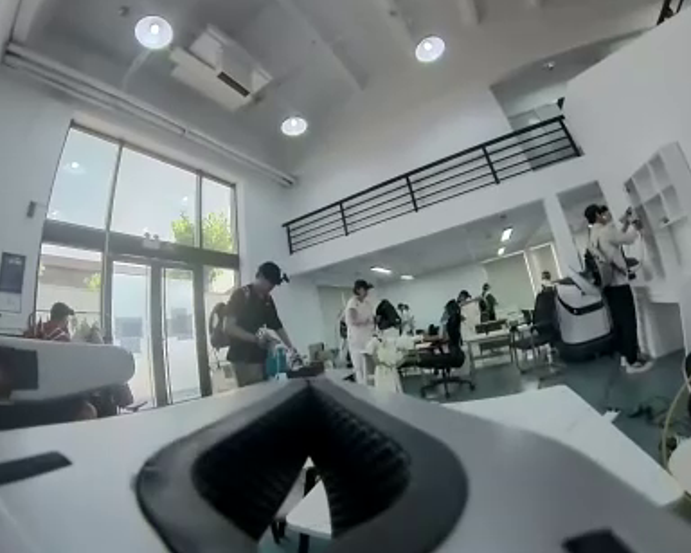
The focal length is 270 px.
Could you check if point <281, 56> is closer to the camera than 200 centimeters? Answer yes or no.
No

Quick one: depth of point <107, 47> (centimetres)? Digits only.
231

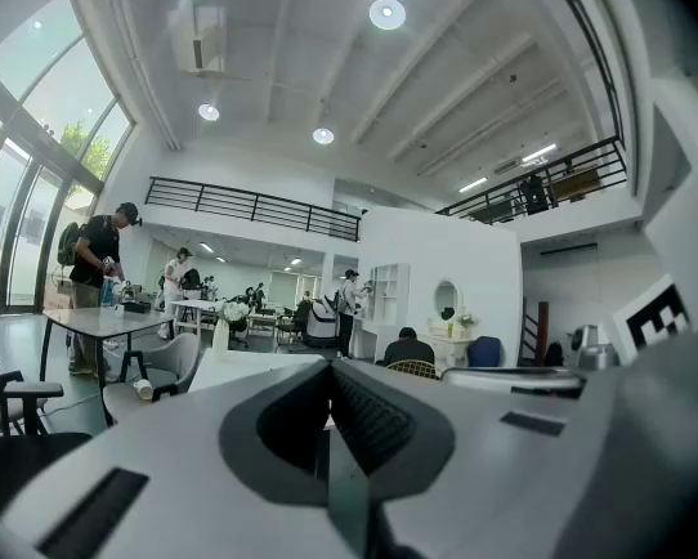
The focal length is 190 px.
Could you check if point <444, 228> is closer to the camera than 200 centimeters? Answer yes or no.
No

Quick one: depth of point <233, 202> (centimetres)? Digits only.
412

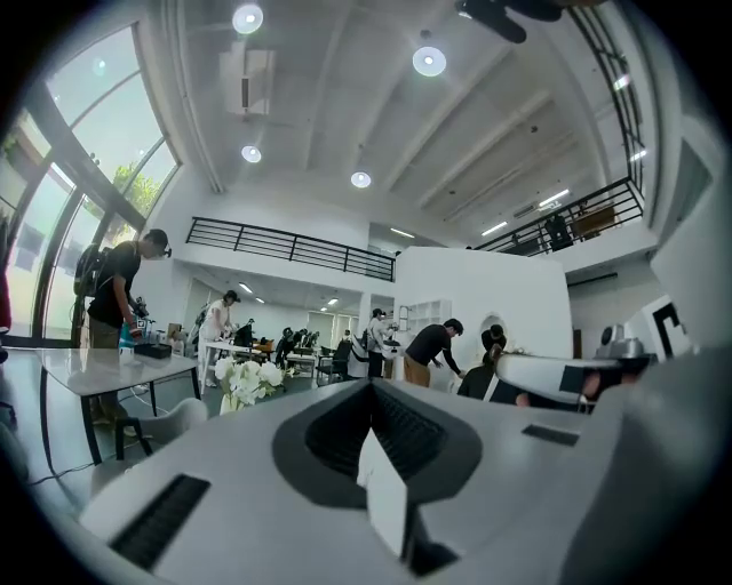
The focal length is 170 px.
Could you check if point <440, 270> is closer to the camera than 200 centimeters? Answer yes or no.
No

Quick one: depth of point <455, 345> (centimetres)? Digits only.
262

